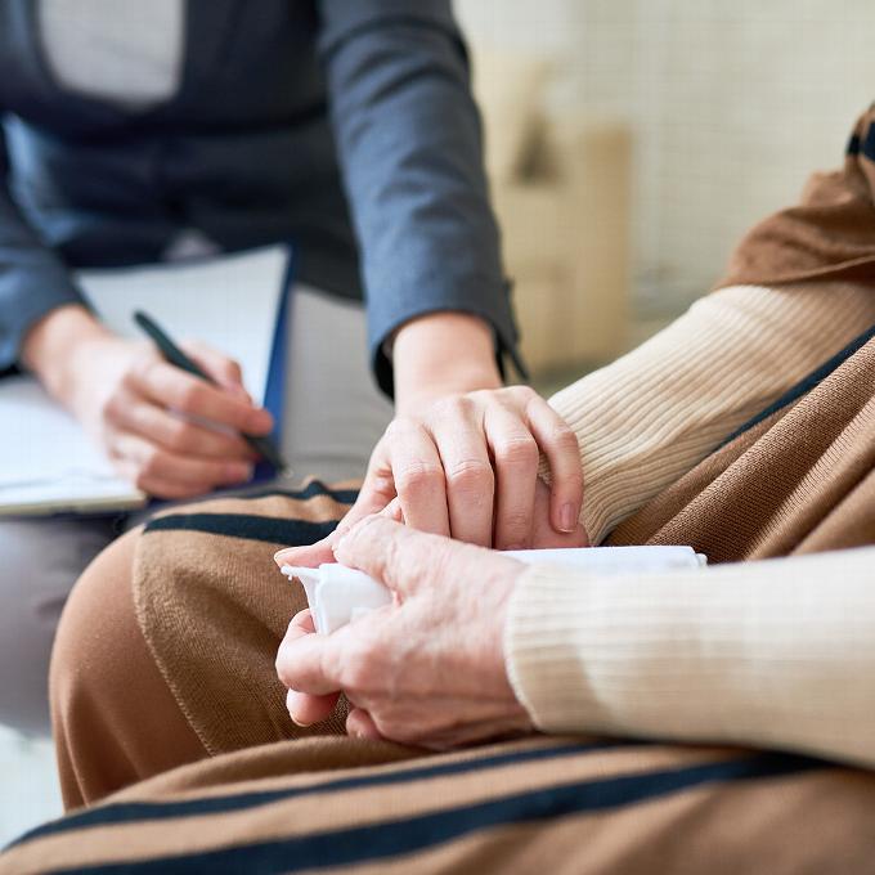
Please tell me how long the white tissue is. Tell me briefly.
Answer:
I'd guess 16.8 cm.
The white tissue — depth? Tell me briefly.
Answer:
Maybe 66.7 cm.
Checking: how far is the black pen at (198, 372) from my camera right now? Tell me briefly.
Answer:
Depth: 97.2 cm.
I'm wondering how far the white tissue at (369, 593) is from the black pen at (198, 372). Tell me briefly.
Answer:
approx 34.4 cm
